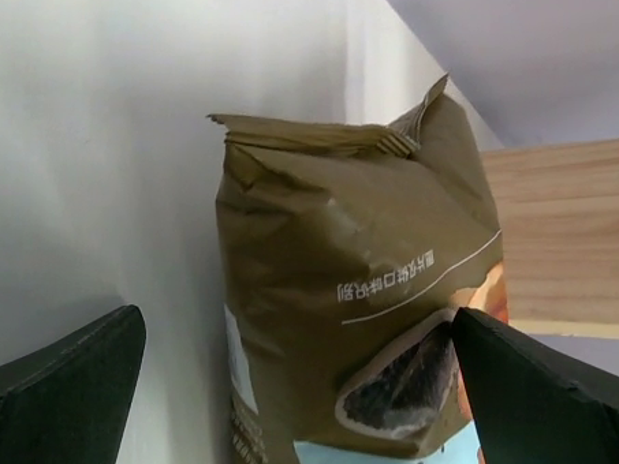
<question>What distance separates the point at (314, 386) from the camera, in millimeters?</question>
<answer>The camera is 132mm from the point at (314, 386).</answer>
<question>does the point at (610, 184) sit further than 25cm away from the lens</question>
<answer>Yes.</answer>
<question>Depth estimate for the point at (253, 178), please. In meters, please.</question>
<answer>The camera is 0.123m from the point at (253, 178).</answer>
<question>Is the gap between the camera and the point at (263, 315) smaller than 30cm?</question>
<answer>Yes.</answer>
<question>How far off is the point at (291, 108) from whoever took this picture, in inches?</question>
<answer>9.2in from the camera.</answer>
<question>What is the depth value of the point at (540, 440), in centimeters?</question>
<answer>Maybe 9.6cm.</answer>
